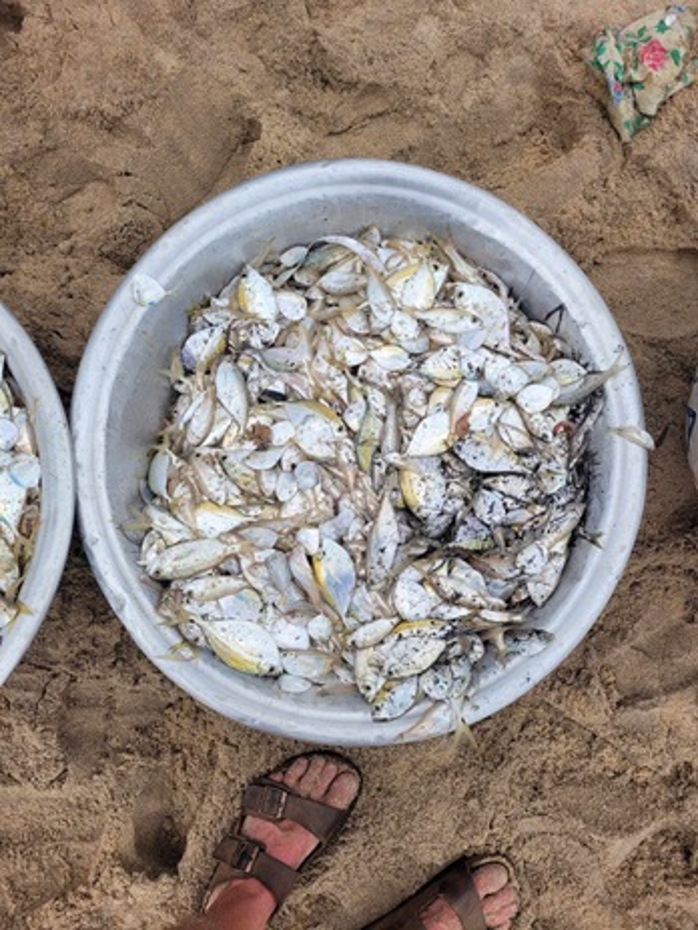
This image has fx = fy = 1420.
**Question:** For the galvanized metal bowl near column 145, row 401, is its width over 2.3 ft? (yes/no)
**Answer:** No.

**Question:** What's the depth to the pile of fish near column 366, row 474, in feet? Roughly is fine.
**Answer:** 4

